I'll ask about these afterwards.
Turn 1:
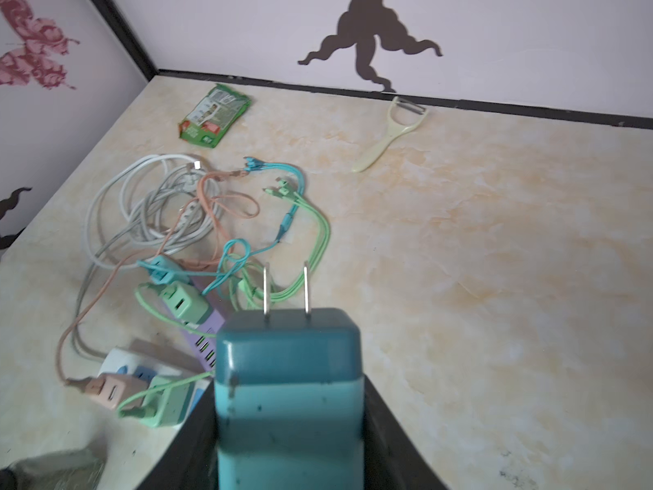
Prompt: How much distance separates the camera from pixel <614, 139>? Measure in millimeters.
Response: 392 mm

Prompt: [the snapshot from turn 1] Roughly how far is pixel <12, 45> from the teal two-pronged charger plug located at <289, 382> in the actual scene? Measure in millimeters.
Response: 804 mm

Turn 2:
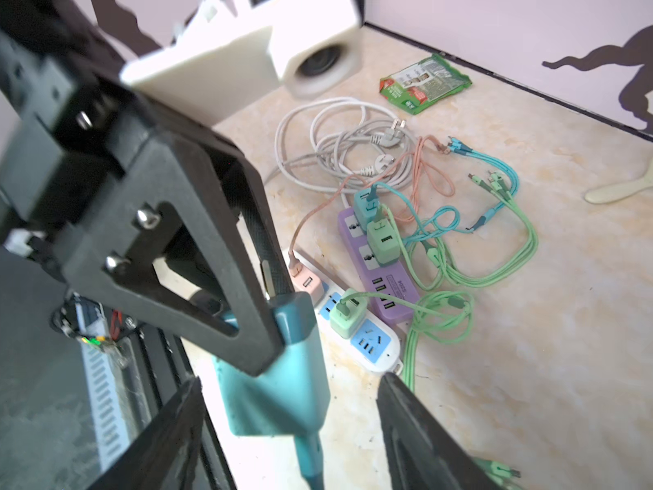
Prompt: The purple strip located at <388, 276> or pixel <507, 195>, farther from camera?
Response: Pixel <507, 195>

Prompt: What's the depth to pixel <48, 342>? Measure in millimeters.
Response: 376 mm

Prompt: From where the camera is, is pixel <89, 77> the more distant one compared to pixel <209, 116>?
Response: Nope

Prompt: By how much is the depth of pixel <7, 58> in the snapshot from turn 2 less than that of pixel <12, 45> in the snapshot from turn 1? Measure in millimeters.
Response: 344 mm

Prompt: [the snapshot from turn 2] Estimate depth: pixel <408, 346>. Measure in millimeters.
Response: 347 mm

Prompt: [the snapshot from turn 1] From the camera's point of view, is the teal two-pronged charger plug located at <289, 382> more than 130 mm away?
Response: Nope

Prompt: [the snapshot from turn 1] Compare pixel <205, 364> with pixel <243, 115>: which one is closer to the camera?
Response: Pixel <205, 364>

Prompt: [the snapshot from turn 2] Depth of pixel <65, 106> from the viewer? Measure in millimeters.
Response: 68 mm

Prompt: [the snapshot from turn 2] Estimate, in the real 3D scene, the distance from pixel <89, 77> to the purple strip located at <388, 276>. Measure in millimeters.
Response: 334 mm

